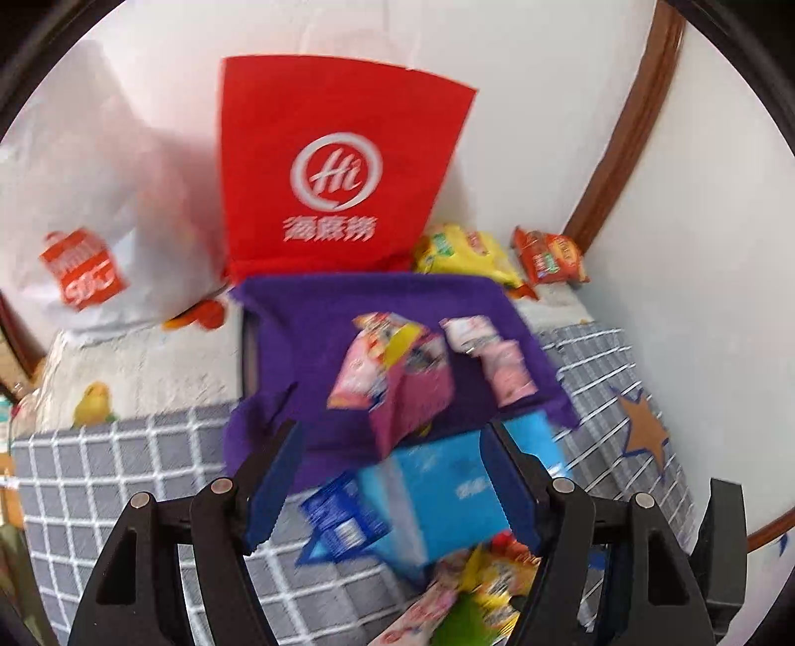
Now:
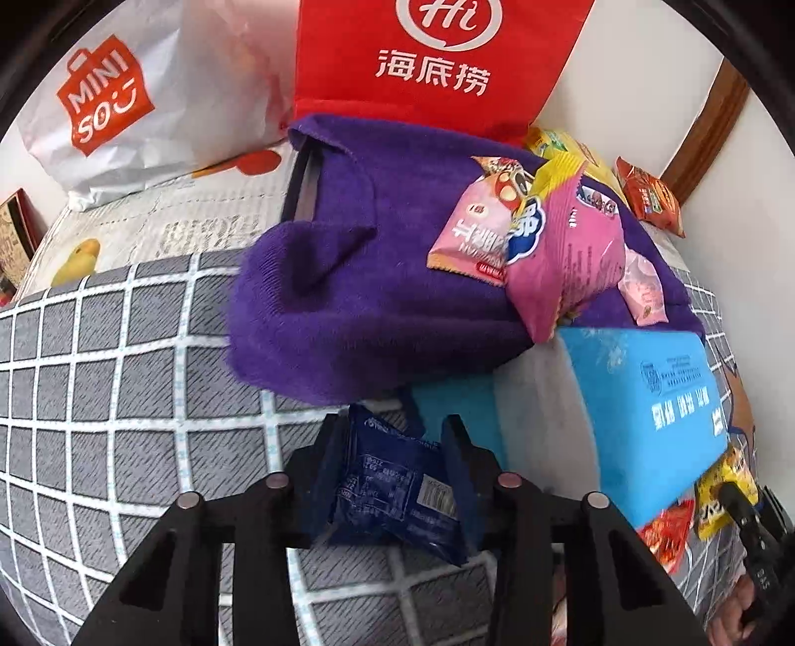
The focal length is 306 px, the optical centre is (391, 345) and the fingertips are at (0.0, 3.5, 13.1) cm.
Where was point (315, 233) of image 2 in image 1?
[261, 402]
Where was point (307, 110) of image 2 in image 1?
[241, 271]
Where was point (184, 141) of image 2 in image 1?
[154, 305]
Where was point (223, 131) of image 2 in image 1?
[181, 292]
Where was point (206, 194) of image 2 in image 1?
[180, 350]
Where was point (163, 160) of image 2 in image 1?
[140, 317]
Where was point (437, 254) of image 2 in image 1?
[334, 398]
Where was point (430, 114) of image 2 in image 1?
[330, 260]
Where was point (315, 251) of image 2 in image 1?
[263, 411]
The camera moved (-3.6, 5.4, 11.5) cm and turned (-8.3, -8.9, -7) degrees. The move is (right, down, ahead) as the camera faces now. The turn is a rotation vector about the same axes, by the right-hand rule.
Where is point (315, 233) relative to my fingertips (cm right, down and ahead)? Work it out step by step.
Same point in image 1: (261, 402)
Lens distortion: too large to triangulate
Estimated depth ≈ 13.9 cm
Right of the camera ≈ -3.7 cm
Down from the camera ≈ -5.5 cm
From the fingertips = (right, down, depth) − fingertips = (-3.7, -5.5, 13.9) − (0.0, 3.5, 13.1) = (-3.7, -9.0, 0.8) cm
Between the fingers? no
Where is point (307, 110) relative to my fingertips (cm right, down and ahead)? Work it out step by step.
Same point in image 1: (241, 271)
Lens distortion: too large to triangulate
Estimated depth ≈ 19.7 cm
Right of the camera ≈ -7.2 cm
Down from the camera ≈ -20.1 cm
From the fingertips = (right, down, depth) − fingertips = (-7.2, -20.1, 19.7) − (0.0, 3.5, 13.1) = (-7.2, -23.6, 6.6) cm
Between the fingers? no
